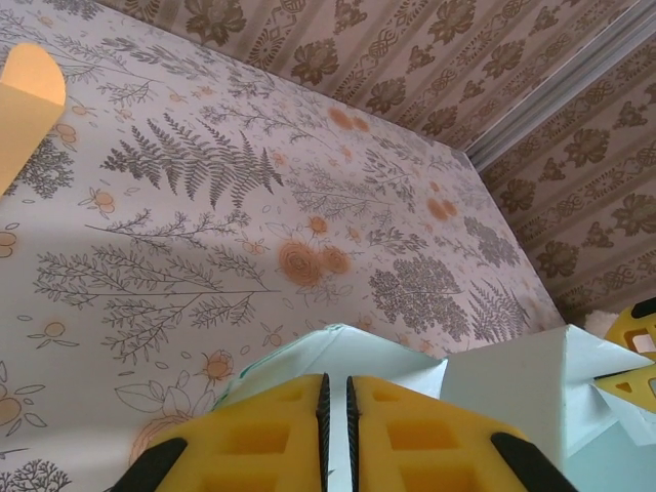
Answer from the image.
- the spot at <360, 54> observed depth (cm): 54
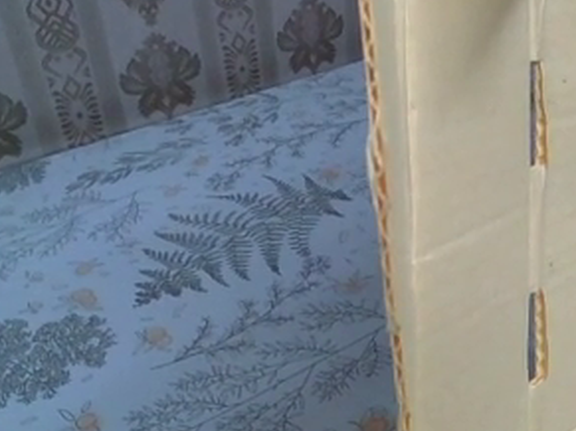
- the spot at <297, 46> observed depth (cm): 70
